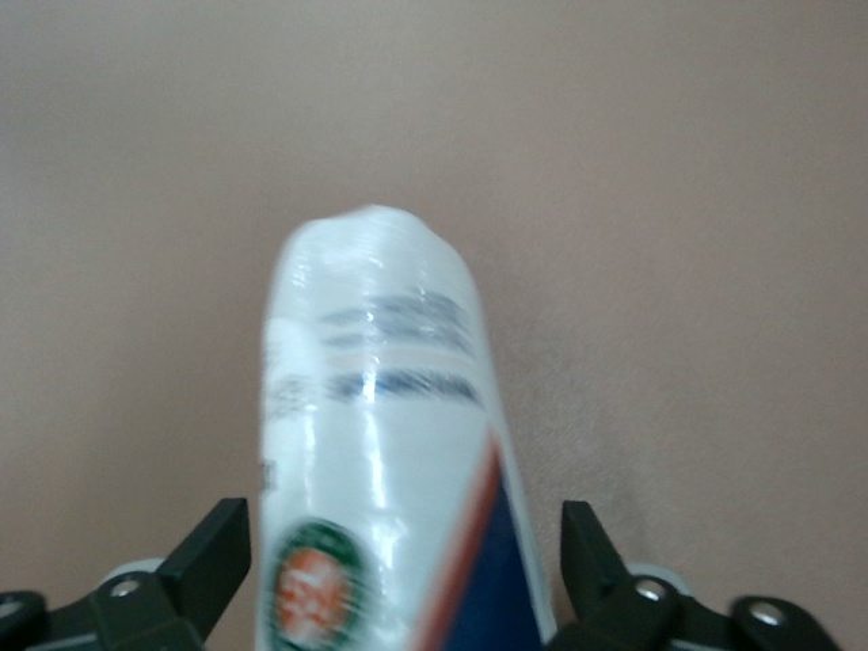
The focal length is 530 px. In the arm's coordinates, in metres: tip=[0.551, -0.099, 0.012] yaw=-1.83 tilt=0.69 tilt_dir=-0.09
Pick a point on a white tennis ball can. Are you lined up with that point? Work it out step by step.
White tennis ball can: at (387, 460)
Spot straight below the gripper: (405, 530)
Gap right in the picture: about 0.009 m (measured parallel to the ground, though from here the point appears left of the landing spot)
Gap up in the picture: about 0.001 m
Picture right, in the arm's axes = (cos(yaw), sin(yaw)) = (cos(-1.83), sin(-1.83)) = (-0.256, -0.967)
Picture up, in the arm's axes = (-sin(yaw), cos(yaw)) = (0.967, -0.256)
Move = gap right * picture right + gap up * picture up = 0.009 * (-0.256, -0.967) + 0.001 * (0.967, -0.256) = (-0.001, -0.009) m
New position = tip + move = (0.551, -0.099) + (-0.001, -0.009) = (0.550, -0.108) m
Distance to move = sqrt((-0.001)^2 + (-0.009)^2) = 0.009 m
Lined up (within 0.02 m)? 0.009 < 0.02, so yes
